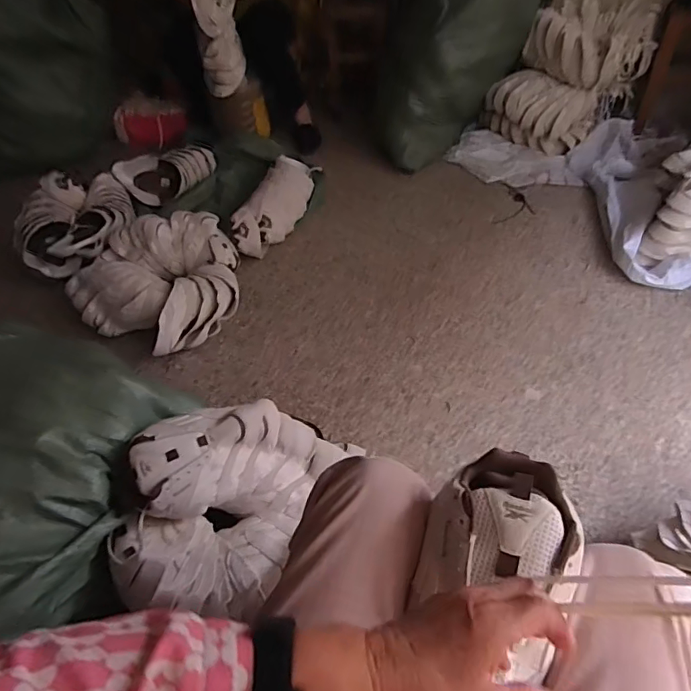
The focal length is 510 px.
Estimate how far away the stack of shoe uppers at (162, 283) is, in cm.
126.2
